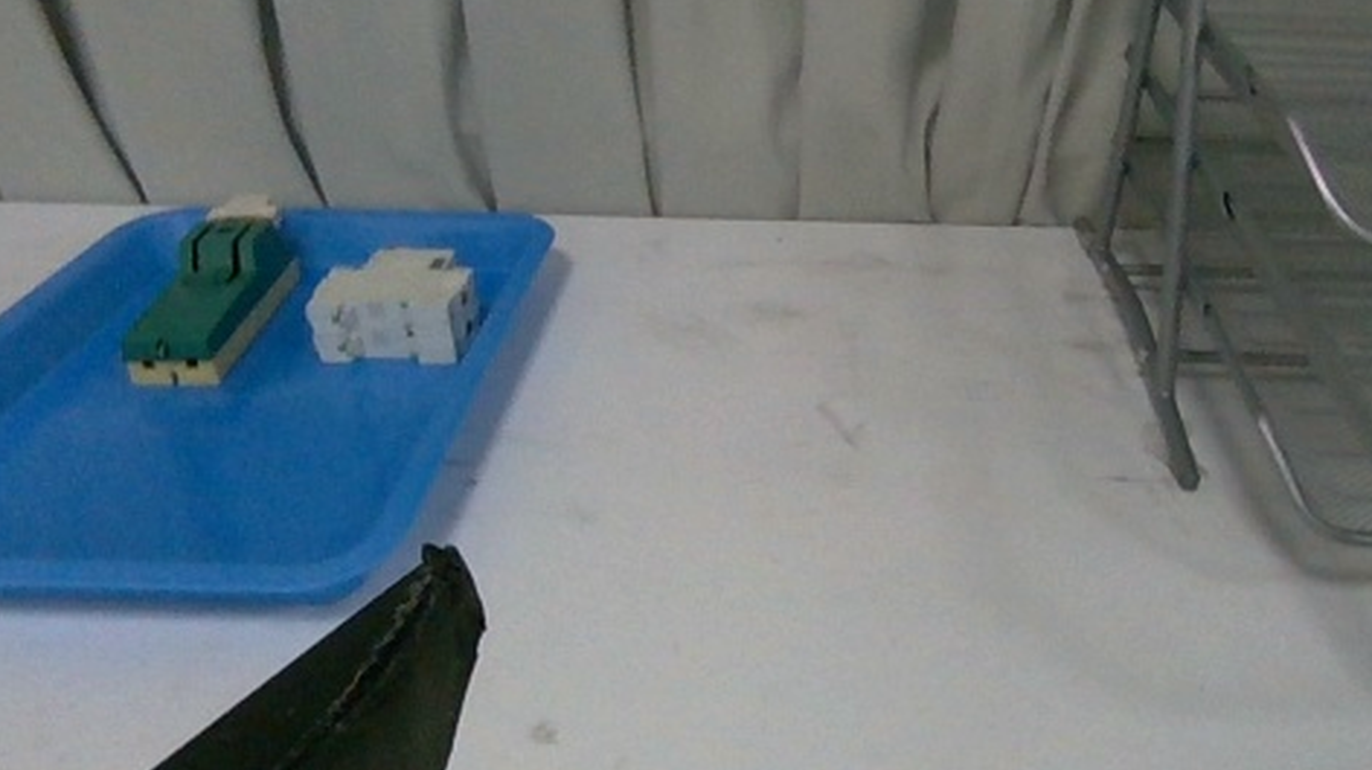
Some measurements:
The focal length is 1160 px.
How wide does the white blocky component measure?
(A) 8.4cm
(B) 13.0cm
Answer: (A)
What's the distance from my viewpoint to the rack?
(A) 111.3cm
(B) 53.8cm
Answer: (B)
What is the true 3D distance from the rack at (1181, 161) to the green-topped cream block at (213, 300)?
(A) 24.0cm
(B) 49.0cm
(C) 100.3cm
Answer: (B)
